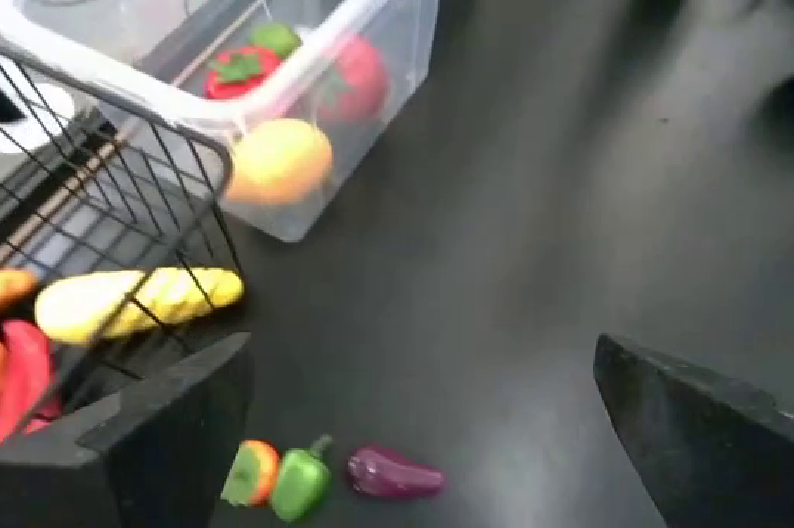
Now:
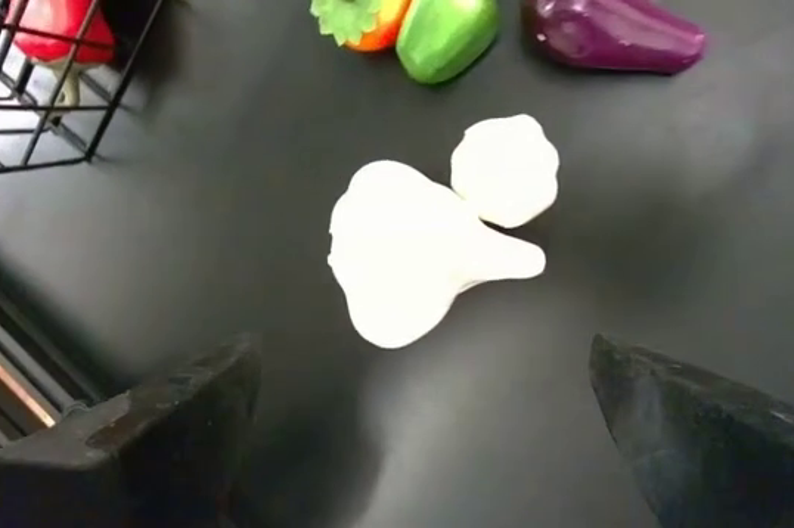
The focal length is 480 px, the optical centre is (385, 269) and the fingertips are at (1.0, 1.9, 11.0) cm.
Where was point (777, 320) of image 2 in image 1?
out of view
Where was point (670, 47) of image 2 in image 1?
[426, 482]
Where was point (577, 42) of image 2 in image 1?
[376, 487]
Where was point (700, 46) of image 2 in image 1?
[442, 478]
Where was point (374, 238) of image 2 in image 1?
out of view
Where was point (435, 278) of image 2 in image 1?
out of view
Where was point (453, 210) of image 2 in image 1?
out of view
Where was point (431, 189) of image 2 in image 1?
out of view
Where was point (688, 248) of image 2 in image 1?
out of view
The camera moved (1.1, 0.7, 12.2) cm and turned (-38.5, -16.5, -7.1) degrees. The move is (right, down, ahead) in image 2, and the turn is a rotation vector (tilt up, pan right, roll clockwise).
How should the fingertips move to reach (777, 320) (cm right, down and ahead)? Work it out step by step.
Same point in image 1: out of view, so can't triangulate
Estimated depth ≈ 16.0 cm
Right of the camera ≈ 13.3 cm
Down from the camera ≈ 1.7 cm
Offset = (right, down, depth) − fingertips = (13.3, 1.7, 16.0) − (1.0, 1.9, 11.0) = (12.3, -0.2, 5.0) cm
Would the fingertips close on that exact spot? no
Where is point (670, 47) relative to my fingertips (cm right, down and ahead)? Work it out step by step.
Same point in image 1: (426, 482)
Lens distortion: small
Without the rotation = (426, 482) rotated by (38.5, 16.5, 7.1) degrees = (564, 158)
Shift in y = 158 − 47 = 111 px
Pixels from centre = 158 − 269 = -111 px
Depth = (focal length × move down − pixels from centre × move ahead) / shift = (480 × 0.7 − (-111) × 12.2) / 111 = (336 − (-1354.2)) / 111 = 1690.2 / 111 = 15.2 cm
Right of the camera ≈ 9.2 cm
Down from the camera ≈ -7.1 cm
Offset = (right, down, depth) − fingertips = (9.2, -7.1, 15.2) − (1.0, 1.9, 11.0) = (8.2, -9.0, 4.2) cm
Would the fingertips close on that exact spot? no
